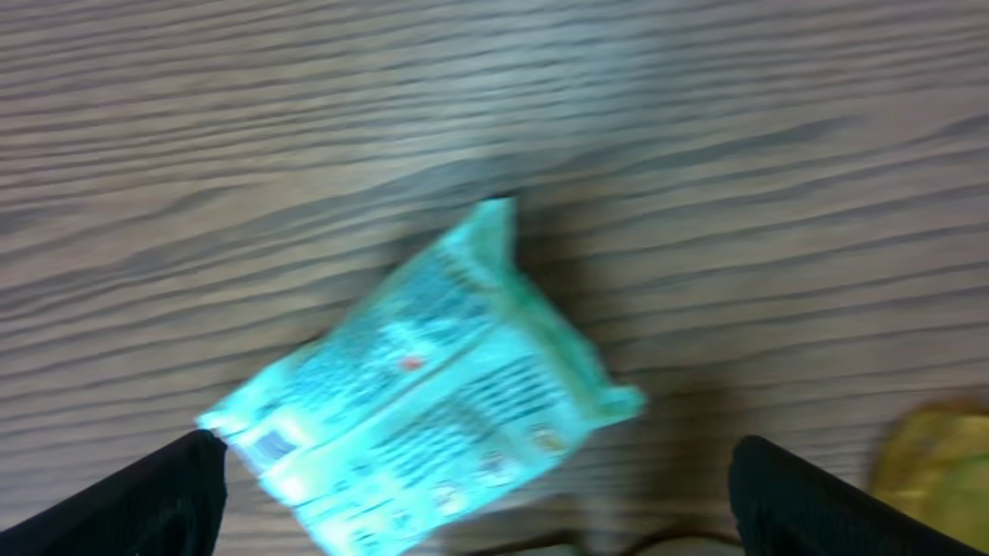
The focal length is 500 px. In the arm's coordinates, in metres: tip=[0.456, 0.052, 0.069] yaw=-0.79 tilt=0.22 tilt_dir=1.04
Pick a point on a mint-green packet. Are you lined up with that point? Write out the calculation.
Mint-green packet: pixel (435, 403)
Spot straight below the gripper: (499, 367)
Gap right in the image ≈ -0.019 m
Gap up in the image ≈ -0.014 m
Image right, in the arm's axes = (cos(yaw), sin(yaw)) = (cos(-0.79), sin(-0.79)) = (0.704, -0.710)
Image up, in the arm's axes = (-sin(yaw), cos(yaw)) = (0.710, 0.704)
Move = gap right × image right + gap up × image up = -0.019 × (0.704, -0.710) + (-0.014) × (0.710, 0.704) = (-0.023, 0.004) m
Target = tip + move = (0.456, 0.052) + (-0.023, 0.004) = (0.433, 0.056) m
Distance to move = √((-0.023)² + 0.004²) = 0.023 m
Lined up (within 0.02 m)? 0.023 ≥ 0.02, so no
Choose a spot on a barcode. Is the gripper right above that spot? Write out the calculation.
Barcode: pixel (272, 447)
Spot straight below the gripper: (499, 367)
Gap right in the image ≈ -0.072 m
Gap up in the image ≈ -0.033 m
Image right, in the arm's axes = (cos(yaw), sin(yaw)) = (cos(-0.79), sin(-0.79)) = (0.704, -0.710)
Image up, in the arm's axes = (-sin(yaw), cos(yaw)) = (0.710, 0.704)
Move = gap right × image right + gap up × image up = -0.072 × (0.704, -0.710) + (-0.033) × (0.710, 0.704) = (-0.074, 0.028) m
Target = tip + move = (0.456, 0.052) + (-0.074, 0.028) = (0.382, 0.080) m
Distance to move = √((-0.074)² + 0.028²) = 0.079 m
Lined up (within 0.02 m)? 0.079 ≥ 0.02, so no
